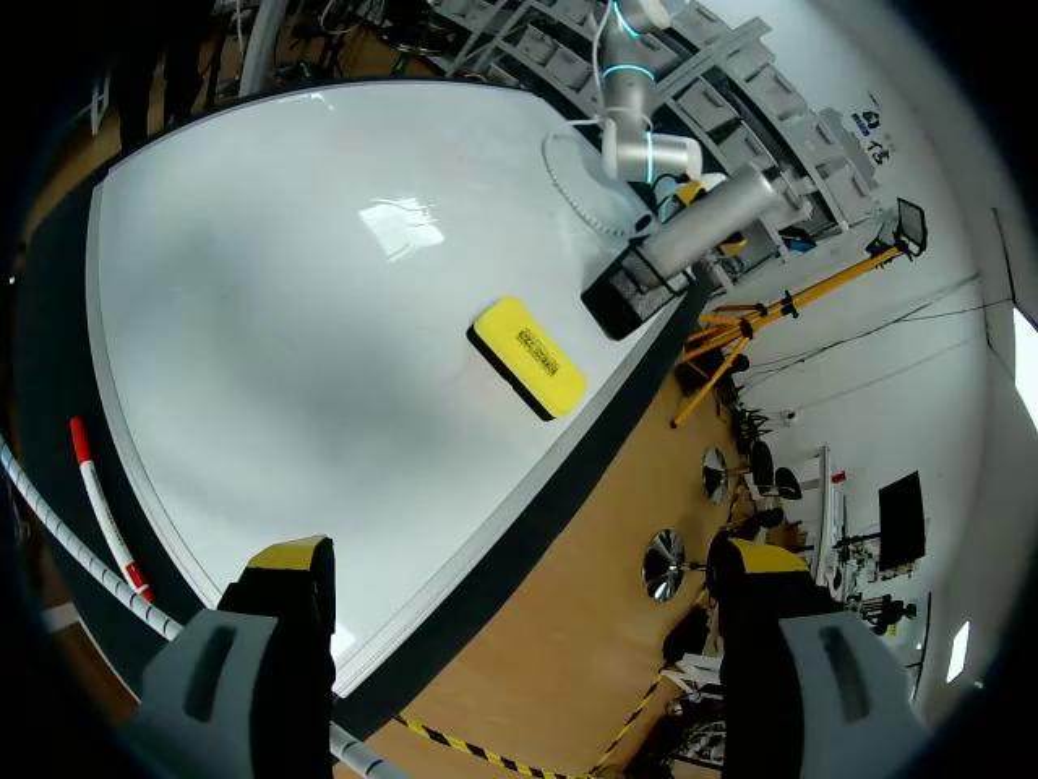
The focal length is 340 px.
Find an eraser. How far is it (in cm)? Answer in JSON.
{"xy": [529, 357], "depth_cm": 28.1}
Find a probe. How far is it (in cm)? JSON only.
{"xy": [706, 219], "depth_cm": 25.4}
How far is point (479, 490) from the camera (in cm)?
25.0
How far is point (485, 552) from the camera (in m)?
0.24
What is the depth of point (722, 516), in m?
1.89
